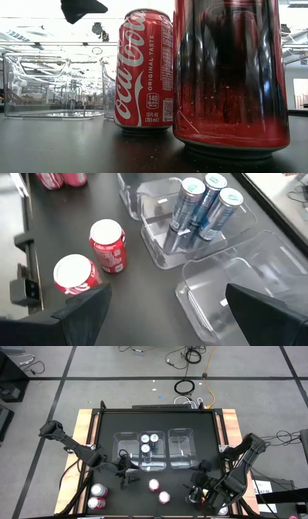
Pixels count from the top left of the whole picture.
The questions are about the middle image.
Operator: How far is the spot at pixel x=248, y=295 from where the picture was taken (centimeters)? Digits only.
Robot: 9
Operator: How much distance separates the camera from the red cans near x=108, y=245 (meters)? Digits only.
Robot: 0.28
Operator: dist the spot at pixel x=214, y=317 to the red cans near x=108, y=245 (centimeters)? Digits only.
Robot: 28
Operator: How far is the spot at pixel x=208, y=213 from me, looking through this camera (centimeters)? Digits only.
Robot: 40
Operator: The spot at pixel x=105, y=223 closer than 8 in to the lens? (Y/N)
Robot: N.
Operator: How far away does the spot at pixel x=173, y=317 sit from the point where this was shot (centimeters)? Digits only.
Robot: 35
